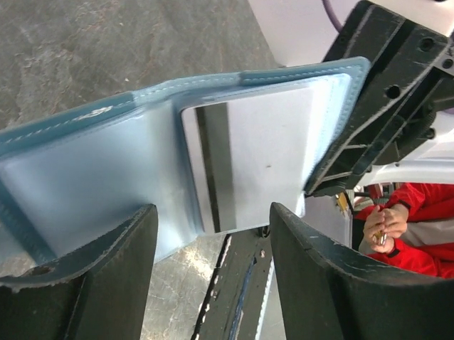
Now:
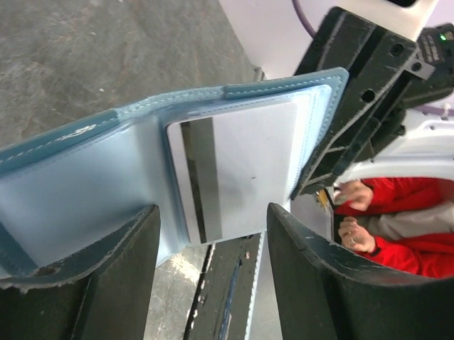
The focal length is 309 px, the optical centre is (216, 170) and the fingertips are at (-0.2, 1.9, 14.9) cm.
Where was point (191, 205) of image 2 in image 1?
[205, 193]
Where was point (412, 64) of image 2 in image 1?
[443, 60]
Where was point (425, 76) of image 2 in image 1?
out of view
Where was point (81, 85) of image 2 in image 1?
[107, 74]
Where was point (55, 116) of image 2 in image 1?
[81, 103]
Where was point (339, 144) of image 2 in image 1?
[360, 142]
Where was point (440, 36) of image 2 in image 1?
out of view
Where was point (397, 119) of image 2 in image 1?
[426, 121]
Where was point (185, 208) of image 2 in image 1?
[199, 196]
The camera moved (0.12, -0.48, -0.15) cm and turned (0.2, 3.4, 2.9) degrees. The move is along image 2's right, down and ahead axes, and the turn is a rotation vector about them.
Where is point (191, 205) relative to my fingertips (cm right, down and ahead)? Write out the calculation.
In image 1: (205, 193)
Lens distortion: small
With the camera's turn undone = (205, 193) rotated by (-0.2, -3.4, -2.9) degrees = (188, 195)
Disparity in y = 195 - 205 = -10 px
Pixels from centre = 195 - 170 = 25 px
Depth = (focal length · move down - pixels from centre · move ahead) / disparity = (309 · (-0.48) - 25 · (-0.15)) / (-10) = (-148.32 - (-3.75)) / (-10) = -144.57 / (-10) = 14.5 cm
Right of the camera = (x - centre x) · depth / focal length = (191 - 216) · 14.5 / 309 = -1.2 cm
Down from the camera = (y - centre y) · depth / focal length = (205 - 170) · 14.5 / 309 = 1.6 cm
From the fingertips = (right, down, depth) - fingertips = (-1.2, 1.6, 14.5) - (-0.2, 1.9, 14.9) = (-1.0, -0.3, -0.4) cm
Would closing now pinch that exact spot? yes
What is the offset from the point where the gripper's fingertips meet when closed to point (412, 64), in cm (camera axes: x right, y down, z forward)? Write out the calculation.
In image 1: (443, 60)
Lens distortion: small
With the camera's turn undone = (443, 60) rotated by (-0.2, -3.4, -2.9) degrees = (410, 55)
Disparity in y = 55 - 64 = -9 px, too small to triangulate
Depth by eye ≈ 20.3 cm
Right of the camera ≈ 13.1 cm
Down from the camera ≈ -7.1 cm
From the fingertips = (right, down, depth) - fingertips = (13.1, -7.1, 20.3) - (-0.2, 1.9, 14.9) = (13.3, -9.0, 5.4) cm
Would closing now pinch that exact spot? no
